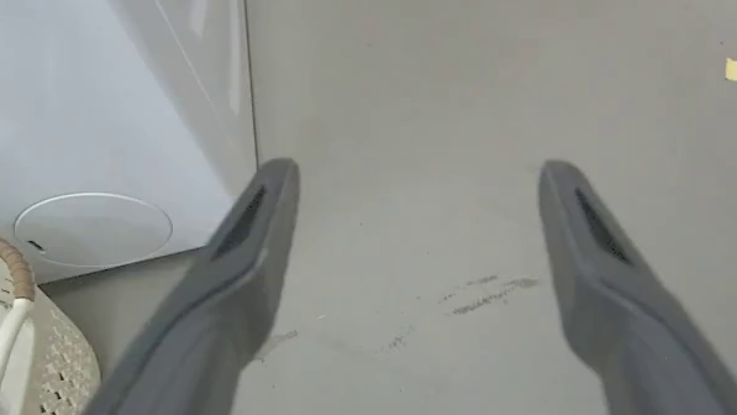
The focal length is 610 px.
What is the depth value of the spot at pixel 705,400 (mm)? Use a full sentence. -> From the lens, the spot at pixel 705,400 is about 70 mm away.
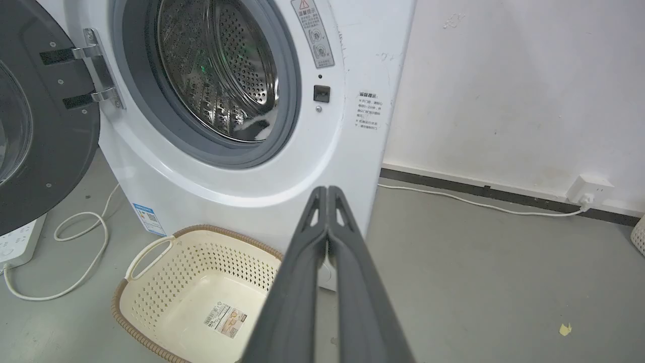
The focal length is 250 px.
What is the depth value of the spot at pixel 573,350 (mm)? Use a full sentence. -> From the lens, the spot at pixel 573,350 is about 499 mm away.
